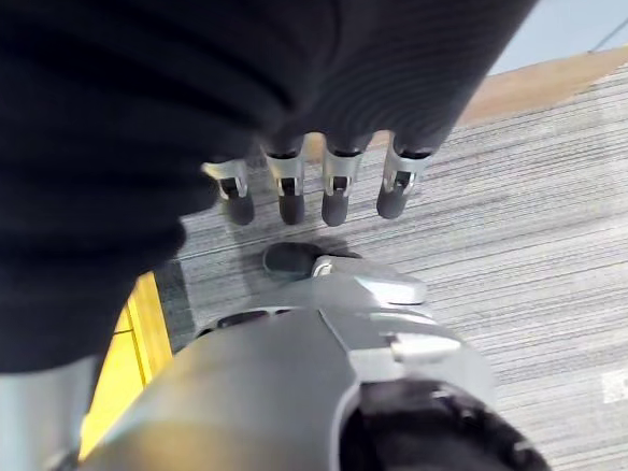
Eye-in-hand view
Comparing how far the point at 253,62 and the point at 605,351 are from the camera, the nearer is the point at 253,62.
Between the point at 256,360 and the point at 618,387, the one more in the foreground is the point at 256,360.
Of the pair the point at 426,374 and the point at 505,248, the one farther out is the point at 505,248.
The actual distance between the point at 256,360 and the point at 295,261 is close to 50.5 cm.
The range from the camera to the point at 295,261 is 61.6 cm.
